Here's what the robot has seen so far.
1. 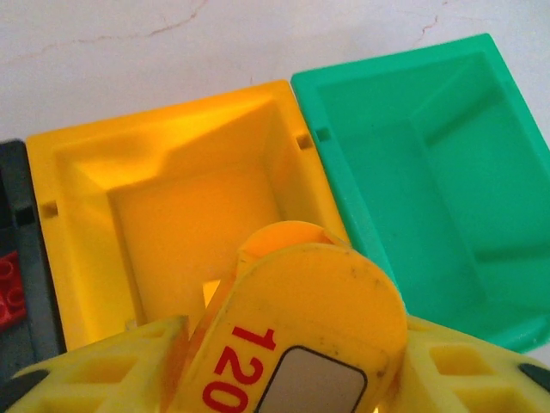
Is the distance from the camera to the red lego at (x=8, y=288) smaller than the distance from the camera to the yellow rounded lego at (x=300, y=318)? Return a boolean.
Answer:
False
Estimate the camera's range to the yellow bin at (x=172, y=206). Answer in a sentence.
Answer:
From where the picture was taken, the yellow bin at (x=172, y=206) is about 21 centimeters away.
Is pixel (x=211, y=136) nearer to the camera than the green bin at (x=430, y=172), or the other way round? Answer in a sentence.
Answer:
Weighing the green bin at (x=430, y=172) against pixel (x=211, y=136) for camera distance, the nearer is pixel (x=211, y=136).
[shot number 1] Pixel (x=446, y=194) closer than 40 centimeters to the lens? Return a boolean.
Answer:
True
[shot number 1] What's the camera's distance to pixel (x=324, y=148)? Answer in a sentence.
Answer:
The distance between the lens and pixel (x=324, y=148) is 16 centimeters.
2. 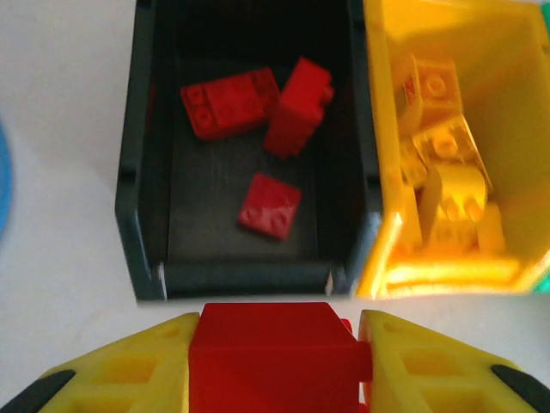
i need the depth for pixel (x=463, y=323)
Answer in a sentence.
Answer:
Pixel (x=463, y=323) sits 24 centimeters from the camera.
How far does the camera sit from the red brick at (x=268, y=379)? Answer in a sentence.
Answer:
In camera coordinates, the red brick at (x=268, y=379) has a depth of 7 centimeters.
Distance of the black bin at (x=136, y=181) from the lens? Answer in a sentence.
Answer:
The z-distance from the camera to the black bin at (x=136, y=181) is 14 centimeters.
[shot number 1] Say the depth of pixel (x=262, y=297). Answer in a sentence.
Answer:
Pixel (x=262, y=297) is at a depth of 6 centimeters.
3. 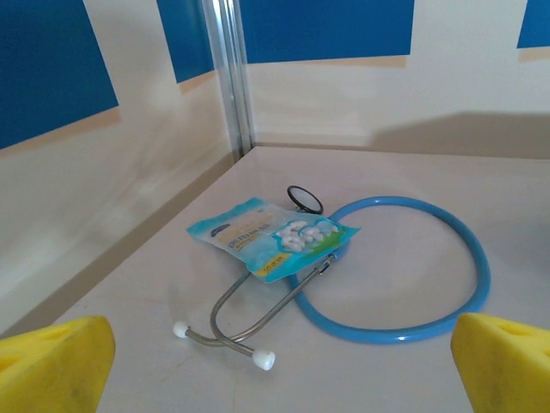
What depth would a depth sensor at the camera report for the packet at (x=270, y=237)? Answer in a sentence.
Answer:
In camera coordinates, the packet at (x=270, y=237) has a depth of 29 centimeters.
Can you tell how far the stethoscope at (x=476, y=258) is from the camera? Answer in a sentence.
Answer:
The stethoscope at (x=476, y=258) lies at roughly 28 centimeters from the camera.
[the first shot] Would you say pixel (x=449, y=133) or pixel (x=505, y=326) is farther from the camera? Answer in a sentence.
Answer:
Depth comparison of pixel (x=449, y=133) and pixel (x=505, y=326): the farther is pixel (x=449, y=133).
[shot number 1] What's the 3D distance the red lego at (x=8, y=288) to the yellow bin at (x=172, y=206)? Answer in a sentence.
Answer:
From the red lego at (x=8, y=288) to the yellow bin at (x=172, y=206) it is 9 centimeters.
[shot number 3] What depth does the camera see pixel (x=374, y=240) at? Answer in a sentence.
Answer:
Relative to the camera, pixel (x=374, y=240) sits at a depth of 32 centimeters.
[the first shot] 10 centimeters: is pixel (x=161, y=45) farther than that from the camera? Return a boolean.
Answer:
True
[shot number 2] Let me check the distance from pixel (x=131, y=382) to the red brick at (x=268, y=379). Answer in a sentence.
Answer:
As the crow flies, pixel (x=131, y=382) to the red brick at (x=268, y=379) is 3 centimeters.
